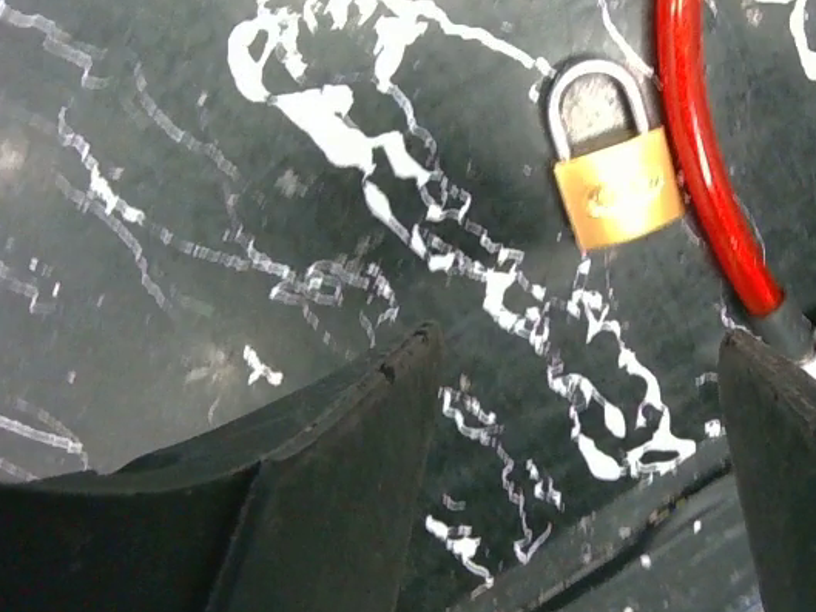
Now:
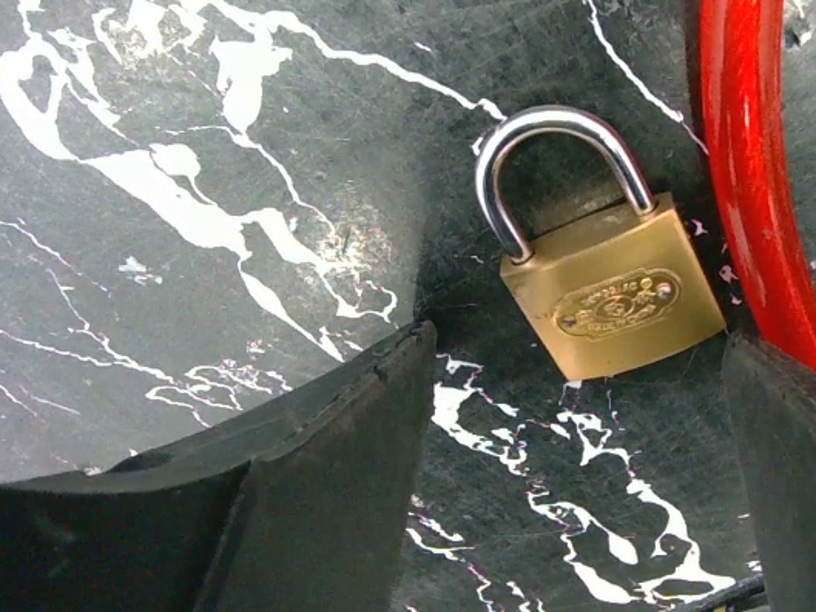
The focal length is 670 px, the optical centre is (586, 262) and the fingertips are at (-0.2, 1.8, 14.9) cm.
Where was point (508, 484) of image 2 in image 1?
[534, 362]
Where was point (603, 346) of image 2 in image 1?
[611, 223]
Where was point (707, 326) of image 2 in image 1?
[672, 210]
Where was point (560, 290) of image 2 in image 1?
[589, 183]
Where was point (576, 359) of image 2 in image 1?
[593, 233]
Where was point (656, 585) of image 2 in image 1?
[639, 455]
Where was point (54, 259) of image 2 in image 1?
[229, 177]
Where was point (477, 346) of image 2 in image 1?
[522, 236]
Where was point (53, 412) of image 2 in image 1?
[189, 313]
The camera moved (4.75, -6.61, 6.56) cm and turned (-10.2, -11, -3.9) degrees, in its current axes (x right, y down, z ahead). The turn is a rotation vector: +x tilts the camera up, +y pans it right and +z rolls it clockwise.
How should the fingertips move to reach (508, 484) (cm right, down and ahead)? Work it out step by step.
Match in image 1: (534, 362)
Lens distortion: small
Corrected for the turn = (534, 362) rotated by (10.2, 11, 3.9) degrees = (661, 242)
Parallax in y = 242 - 484 = -242 px
Pixels from centre = 242 - 262 = -20 px
Depth = (focal length * move down - pixels from centre * move ahead) / parallax = (670 * (-6.61) - (-20) * 6.56) / (-242) = (-4428.7 - (-131.2)) / (-242) = -4297.5 / (-242) = 17.8 cm
Right of the camera = (x - centre x) * depth / focal length = (508 - 586) * 17.8 / 670 = -2.1 cm
Down from the camera = (y - centre y) * depth / focal length = (484 - 262) * 17.8 / 670 = 5.9 cm
Offset = (right, down, depth) - fingertips = (-2.1, 5.9, 17.8) - (-0.2, 1.8, 14.9) = (-1.9, 4.1, 2.9) cm
If I closed now, would that point be between the fingertips? no
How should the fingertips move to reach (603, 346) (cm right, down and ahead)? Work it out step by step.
Match in image 1: (611, 223)
Lens distortion: small
Corrected for the turn = (611, 223) rotated by (10.2, 11, 3.9) degrees = (752, 104)
Parallax in y = 104 - 346 = -242 px
Pixels from centre = 104 - 262 = -158 px
Depth = (focal length * move down - pixels from centre * move ahead) / parallax = (670 * (-6.61) - (-158) * 6.56) / (-242) = (-4428.7 - (-1036.48)) / (-242) = -3392.22 / (-242) = 14.0 cm
Right of the camera = (x - centre x) * depth / focal length = (603 - 586) * 14.0 / 670 = 0.4 cm
Down from the camera = (y - centre y) * depth / focal length = (346 - 262) * 14.0 / 670 = 1.8 cm
Offset = (right, down, depth) - fingertips = (0.4, 1.8, 14.0) - (-0.2, 1.8, 14.9) = (0.6, 0.0, -0.9) cm
If I closed now, would that point be between the fingertips? yes
